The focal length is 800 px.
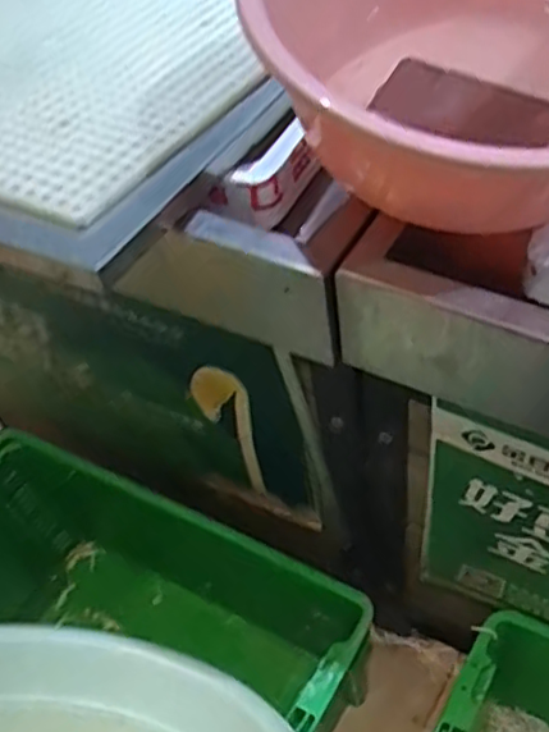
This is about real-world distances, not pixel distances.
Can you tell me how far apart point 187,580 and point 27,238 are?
0.825m

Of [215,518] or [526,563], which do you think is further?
[215,518]

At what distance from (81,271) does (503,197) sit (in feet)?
1.092

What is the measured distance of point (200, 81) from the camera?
2.658ft

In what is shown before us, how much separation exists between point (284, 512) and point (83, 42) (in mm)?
603

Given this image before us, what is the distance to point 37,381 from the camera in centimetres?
119.0

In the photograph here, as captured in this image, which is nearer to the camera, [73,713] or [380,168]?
[380,168]

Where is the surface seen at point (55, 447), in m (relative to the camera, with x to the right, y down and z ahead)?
(-0.343, 0.132, 1.291)

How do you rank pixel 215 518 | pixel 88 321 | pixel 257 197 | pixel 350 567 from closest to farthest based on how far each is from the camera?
pixel 257 197 → pixel 88 321 → pixel 350 567 → pixel 215 518

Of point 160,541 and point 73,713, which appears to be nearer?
point 73,713

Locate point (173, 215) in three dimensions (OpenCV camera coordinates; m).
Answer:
(-0.083, -0.123, 0.705)

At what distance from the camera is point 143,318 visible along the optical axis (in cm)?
88.5

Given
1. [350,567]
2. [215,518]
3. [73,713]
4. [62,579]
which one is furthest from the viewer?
[62,579]

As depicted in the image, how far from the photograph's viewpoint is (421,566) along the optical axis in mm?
1007

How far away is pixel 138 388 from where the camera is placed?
106.2cm

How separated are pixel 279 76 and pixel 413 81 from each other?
0.109 meters

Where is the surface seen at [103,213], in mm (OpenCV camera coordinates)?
(-136, -120, 681)

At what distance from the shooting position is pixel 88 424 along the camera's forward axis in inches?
48.06

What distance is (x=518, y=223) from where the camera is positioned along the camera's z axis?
0.658 m

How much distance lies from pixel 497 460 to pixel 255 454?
374 mm

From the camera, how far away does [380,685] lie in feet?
4.096

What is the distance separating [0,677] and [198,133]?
0.584m

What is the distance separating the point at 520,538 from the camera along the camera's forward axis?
2.698 ft
